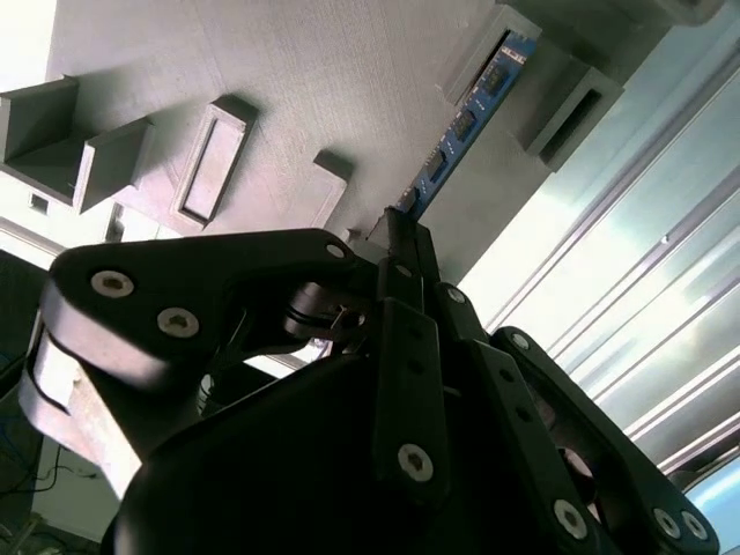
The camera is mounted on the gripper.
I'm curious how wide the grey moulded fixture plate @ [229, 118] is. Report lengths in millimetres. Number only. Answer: 18
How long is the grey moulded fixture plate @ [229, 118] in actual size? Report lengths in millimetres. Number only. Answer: 59
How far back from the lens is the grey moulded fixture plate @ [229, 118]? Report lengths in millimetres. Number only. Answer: 184
